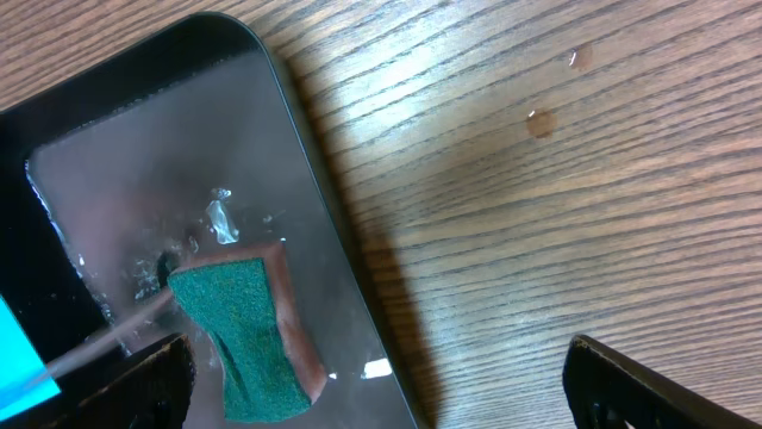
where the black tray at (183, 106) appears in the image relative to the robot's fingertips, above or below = above
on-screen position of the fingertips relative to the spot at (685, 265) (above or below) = below
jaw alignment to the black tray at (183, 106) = 10.0 cm left and 3.9 cm up
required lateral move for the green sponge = left
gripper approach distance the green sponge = 8.6 cm
